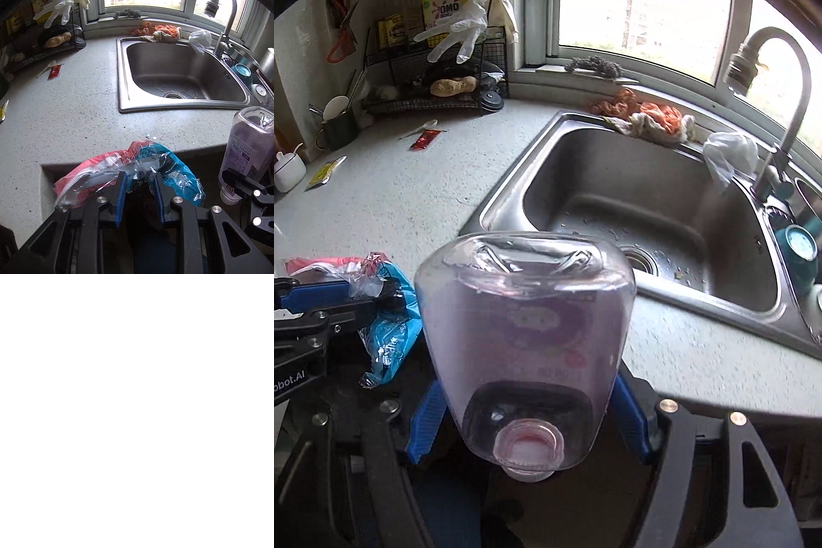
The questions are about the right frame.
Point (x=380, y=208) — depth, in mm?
282

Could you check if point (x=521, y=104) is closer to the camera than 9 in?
No.

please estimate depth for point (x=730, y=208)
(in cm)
43.9

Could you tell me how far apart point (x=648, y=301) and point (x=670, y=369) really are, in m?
0.066

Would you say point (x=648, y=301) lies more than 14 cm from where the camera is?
Yes.

